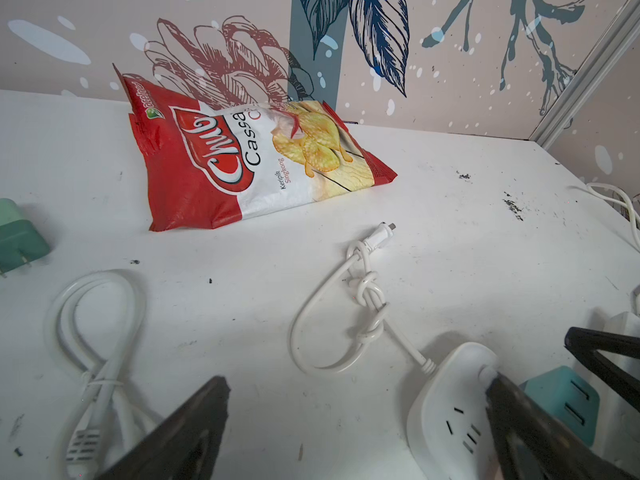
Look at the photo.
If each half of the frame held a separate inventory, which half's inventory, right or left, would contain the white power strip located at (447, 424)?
right
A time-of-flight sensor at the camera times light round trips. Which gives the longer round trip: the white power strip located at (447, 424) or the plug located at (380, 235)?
the plug
